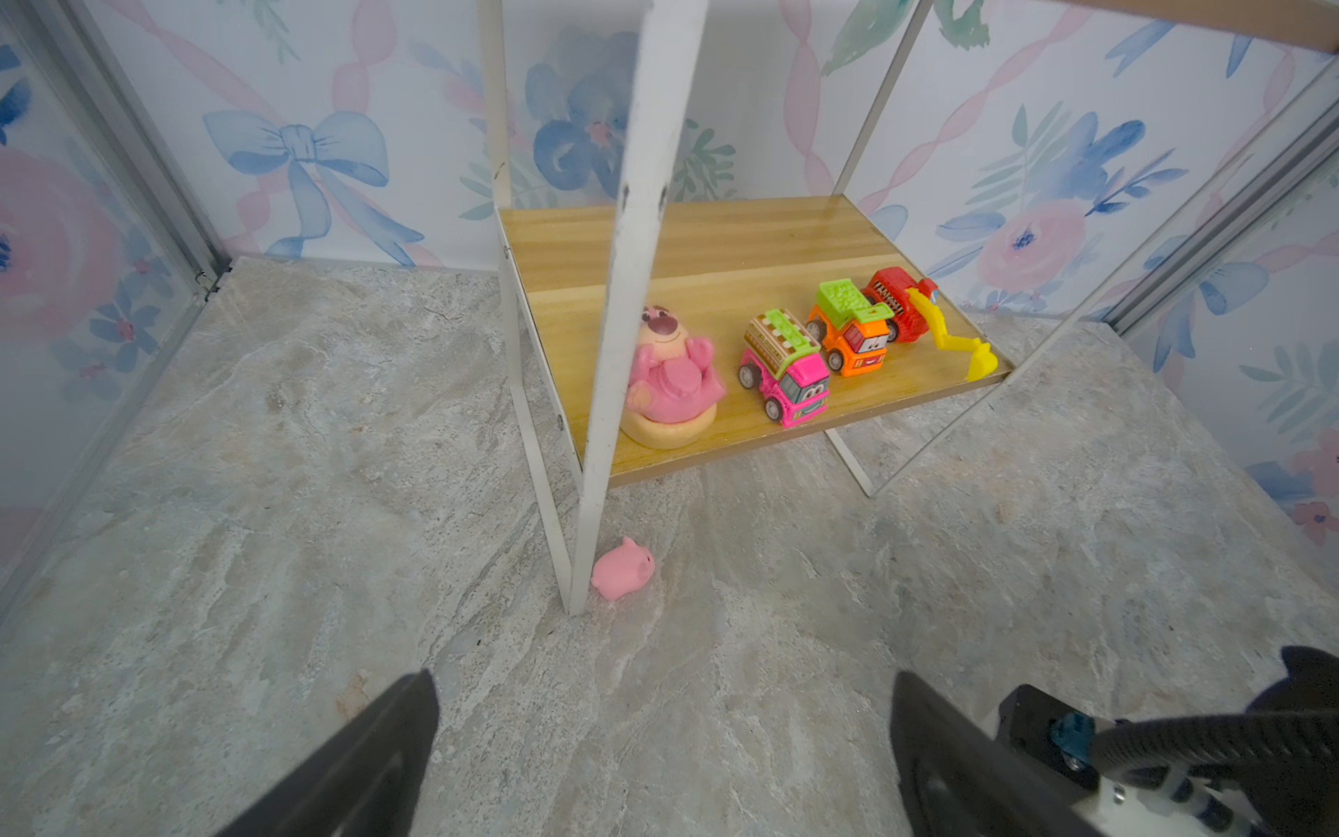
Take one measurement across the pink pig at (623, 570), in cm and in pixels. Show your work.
True size ≈ 4.4 cm
Edges: (598, 592), (648, 549)
Size in pixels = √((648 - 598)² + (592 - 549)²) = 66 px
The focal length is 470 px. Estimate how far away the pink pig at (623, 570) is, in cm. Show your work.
Distance = focal length · true size / size in pixels = 470 · 4.4 / 66 = 31.3 cm
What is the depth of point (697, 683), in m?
0.315
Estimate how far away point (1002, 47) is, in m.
0.442
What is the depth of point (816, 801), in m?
0.288
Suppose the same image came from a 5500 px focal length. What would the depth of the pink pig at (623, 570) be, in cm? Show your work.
Distance = focal length · true size / size in pixels = 5500 · 4.4 / 66 = 366.7 cm
